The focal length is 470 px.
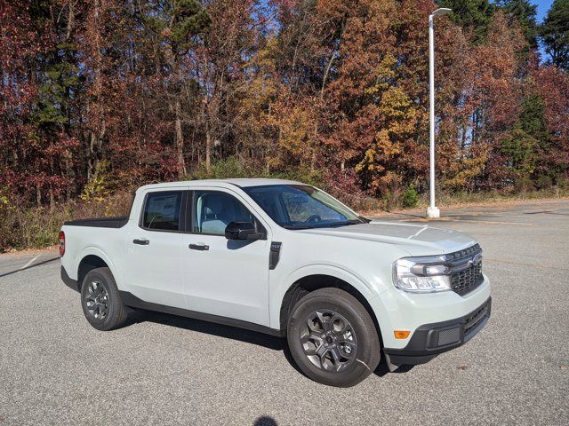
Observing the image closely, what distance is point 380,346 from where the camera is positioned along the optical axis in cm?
363

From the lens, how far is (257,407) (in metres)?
3.52

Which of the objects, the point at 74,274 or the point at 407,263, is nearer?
the point at 407,263

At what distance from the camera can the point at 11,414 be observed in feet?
11.6

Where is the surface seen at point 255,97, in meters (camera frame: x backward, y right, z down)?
(-24.42, -1.51, -6.07)

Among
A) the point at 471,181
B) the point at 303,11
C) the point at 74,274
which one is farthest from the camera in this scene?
the point at 471,181

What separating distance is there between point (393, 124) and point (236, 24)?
9.95 metres

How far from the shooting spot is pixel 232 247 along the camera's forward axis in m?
4.38

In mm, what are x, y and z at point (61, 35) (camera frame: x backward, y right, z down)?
(-21359, -10193, -8159)

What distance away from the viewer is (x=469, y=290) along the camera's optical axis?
389cm

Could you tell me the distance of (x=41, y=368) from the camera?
174 inches

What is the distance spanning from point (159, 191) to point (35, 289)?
4.28 m

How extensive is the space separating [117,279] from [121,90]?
1806 cm

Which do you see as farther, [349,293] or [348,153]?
[348,153]

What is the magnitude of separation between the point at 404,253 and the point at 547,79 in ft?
147

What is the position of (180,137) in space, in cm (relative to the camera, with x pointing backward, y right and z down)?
(-2362, -524, -385)

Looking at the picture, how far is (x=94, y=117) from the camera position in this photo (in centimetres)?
2070

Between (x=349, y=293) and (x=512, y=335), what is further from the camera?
(x=512, y=335)

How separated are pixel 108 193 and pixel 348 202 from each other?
37.9 feet

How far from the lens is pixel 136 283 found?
17.0 feet

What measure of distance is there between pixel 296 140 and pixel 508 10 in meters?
40.4

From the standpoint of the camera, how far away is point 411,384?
12.6 feet

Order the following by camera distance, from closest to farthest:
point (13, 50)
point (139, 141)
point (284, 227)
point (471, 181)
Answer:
point (284, 227) < point (13, 50) < point (139, 141) < point (471, 181)
